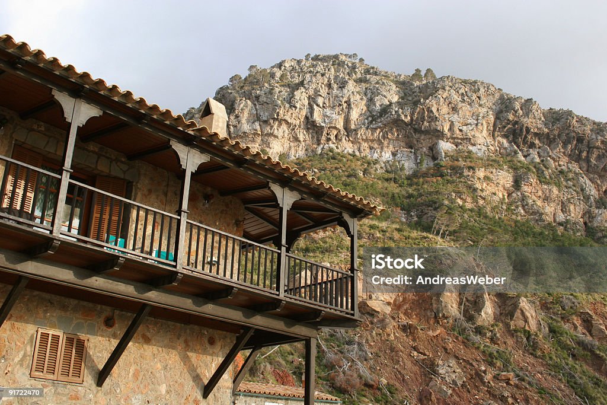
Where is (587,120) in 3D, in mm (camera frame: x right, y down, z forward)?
(30855, -8880, 65938)

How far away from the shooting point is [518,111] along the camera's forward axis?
64.7m

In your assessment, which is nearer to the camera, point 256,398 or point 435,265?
point 256,398

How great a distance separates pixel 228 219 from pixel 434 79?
61.6 metres

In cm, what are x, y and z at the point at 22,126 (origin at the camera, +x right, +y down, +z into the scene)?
(-440, -119, 952)

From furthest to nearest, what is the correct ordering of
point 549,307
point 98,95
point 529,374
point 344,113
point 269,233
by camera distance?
1. point 344,113
2. point 549,307
3. point 529,374
4. point 269,233
5. point 98,95

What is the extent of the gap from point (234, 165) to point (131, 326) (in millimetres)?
3211

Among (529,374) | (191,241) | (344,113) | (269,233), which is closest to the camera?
(191,241)

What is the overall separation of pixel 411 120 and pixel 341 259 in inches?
1210

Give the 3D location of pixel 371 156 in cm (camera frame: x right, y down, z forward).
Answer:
(687, -458, 6091)

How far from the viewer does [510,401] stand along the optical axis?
27.2 metres

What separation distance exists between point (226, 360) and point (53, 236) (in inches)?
178

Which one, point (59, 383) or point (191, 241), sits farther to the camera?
point (191, 241)

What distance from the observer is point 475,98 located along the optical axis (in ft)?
217

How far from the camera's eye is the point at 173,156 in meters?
10.8

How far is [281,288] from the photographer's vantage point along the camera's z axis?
10602mm

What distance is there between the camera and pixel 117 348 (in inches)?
368

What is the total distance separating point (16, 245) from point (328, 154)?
51886mm

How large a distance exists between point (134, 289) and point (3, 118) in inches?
129

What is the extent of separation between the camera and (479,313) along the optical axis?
106 ft

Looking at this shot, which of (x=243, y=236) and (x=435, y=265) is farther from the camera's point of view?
(x=435, y=265)

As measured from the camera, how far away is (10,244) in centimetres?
775

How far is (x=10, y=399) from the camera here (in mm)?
8492
